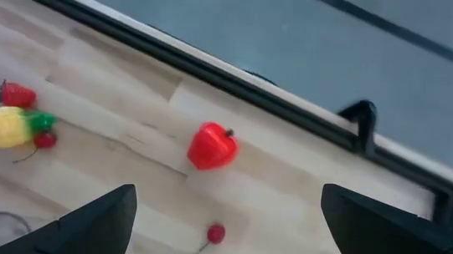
1. Quick check: is the red fruit at x=213, y=146 less than 0.1 m wide?
Yes.
2. If the robot picked up the red fruit at x=213, y=146 and carried it over to the stemmed cherry, would it move up or down in the image?
down
